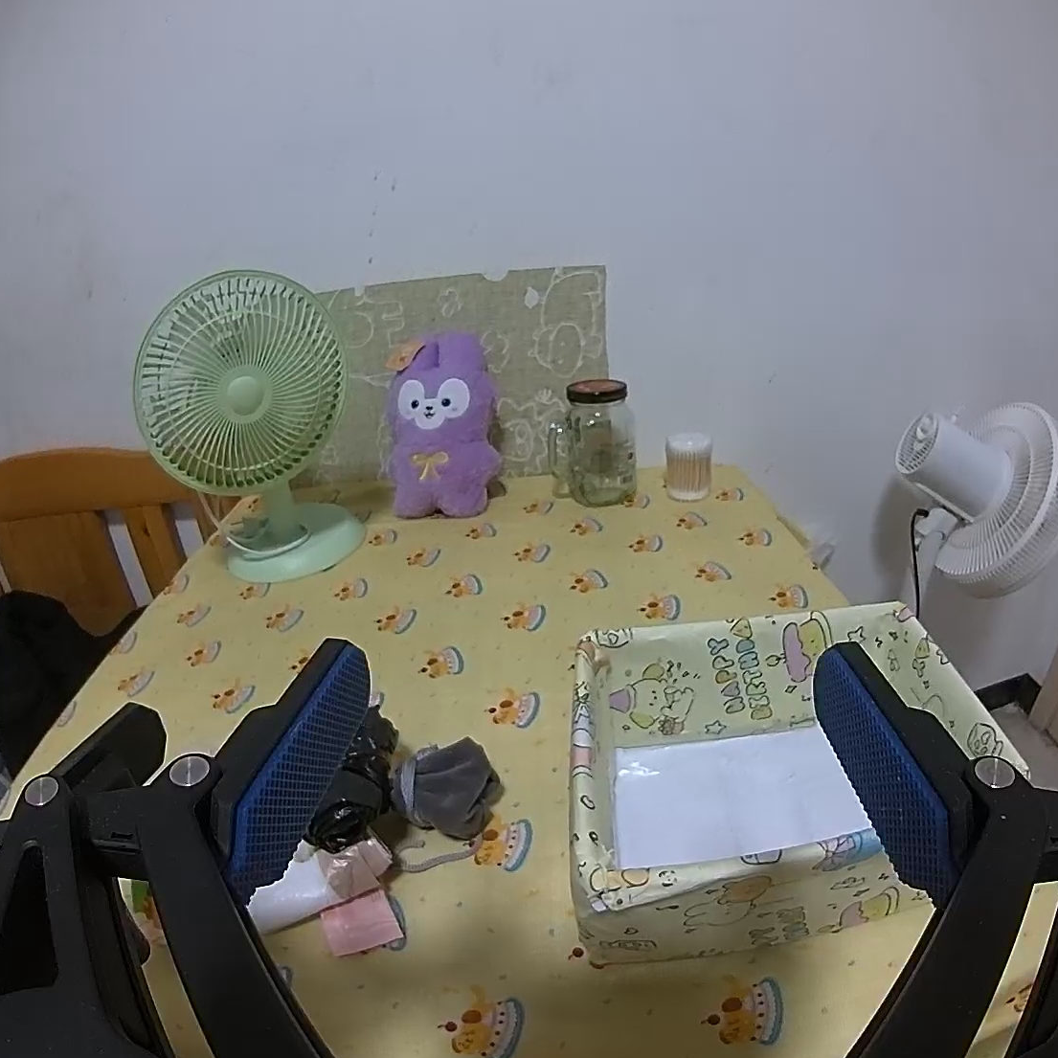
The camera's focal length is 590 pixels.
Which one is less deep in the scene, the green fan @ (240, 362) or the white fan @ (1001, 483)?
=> That's the green fan.
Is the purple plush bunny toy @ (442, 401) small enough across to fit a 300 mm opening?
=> Yep.
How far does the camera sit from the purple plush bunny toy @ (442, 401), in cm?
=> 68 cm from the camera.
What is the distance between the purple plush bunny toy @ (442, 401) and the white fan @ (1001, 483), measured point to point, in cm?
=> Best guess: 74 cm.
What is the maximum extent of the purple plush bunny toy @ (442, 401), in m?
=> About 0.22 m, I think.
